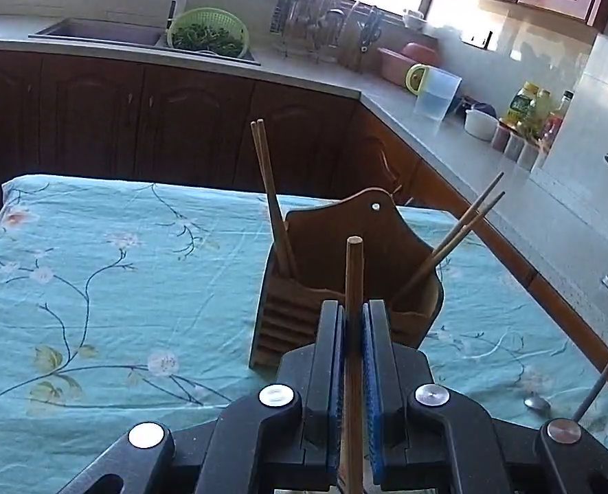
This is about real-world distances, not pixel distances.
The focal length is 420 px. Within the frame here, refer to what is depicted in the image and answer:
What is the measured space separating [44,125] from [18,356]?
3.670ft

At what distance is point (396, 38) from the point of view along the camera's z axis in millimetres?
1776

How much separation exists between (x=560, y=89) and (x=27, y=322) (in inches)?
59.72

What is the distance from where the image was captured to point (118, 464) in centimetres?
6.2

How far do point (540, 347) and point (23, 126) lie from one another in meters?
1.493

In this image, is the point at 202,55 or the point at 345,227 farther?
the point at 202,55

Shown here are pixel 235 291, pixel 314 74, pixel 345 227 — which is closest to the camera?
pixel 345 227

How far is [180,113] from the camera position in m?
1.269

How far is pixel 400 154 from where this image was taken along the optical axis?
112.4cm

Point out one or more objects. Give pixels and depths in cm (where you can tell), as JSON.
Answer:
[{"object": "wooden utensil holder", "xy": [323, 248], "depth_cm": 38.3}, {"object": "spoon", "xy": [536, 402], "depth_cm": 43.1}, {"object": "teal flowered cloth", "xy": [72, 286], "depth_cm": 41.9}, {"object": "brown wooden chopstick", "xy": [353, 279]}]

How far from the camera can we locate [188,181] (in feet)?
4.668

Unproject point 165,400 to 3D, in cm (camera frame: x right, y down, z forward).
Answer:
(-12.4, 13.7, 34.6)

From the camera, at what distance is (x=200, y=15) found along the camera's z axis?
1.395 meters

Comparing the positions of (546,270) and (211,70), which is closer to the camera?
(546,270)

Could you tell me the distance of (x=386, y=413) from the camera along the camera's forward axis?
0.077 m

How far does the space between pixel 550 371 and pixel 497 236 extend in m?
0.344

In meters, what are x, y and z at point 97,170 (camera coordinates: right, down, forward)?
(-0.707, -0.240, 1.303)

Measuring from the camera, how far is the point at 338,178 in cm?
150.6
